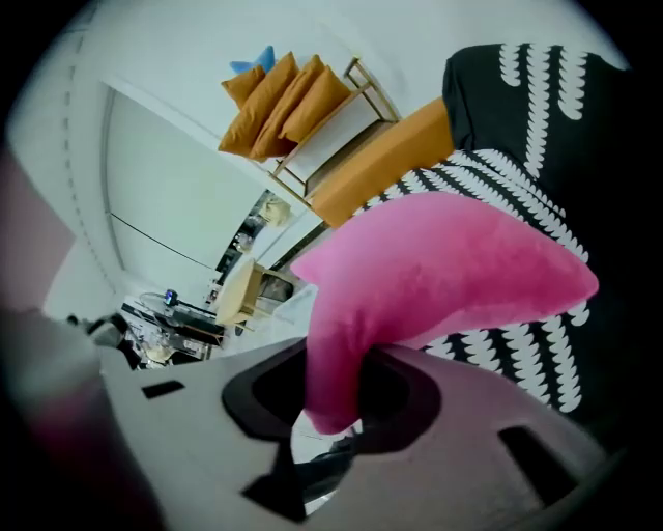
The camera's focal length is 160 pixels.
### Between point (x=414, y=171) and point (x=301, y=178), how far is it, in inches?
Around 33.6 in, point to point.

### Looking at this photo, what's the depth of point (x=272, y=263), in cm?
175.8 cm or so.

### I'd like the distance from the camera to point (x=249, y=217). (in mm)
Around 1462 mm.

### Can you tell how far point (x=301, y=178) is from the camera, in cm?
Estimated at 104.0 cm.

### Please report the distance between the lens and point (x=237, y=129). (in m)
0.504 m or so.

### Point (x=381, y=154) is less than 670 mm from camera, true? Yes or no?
Yes

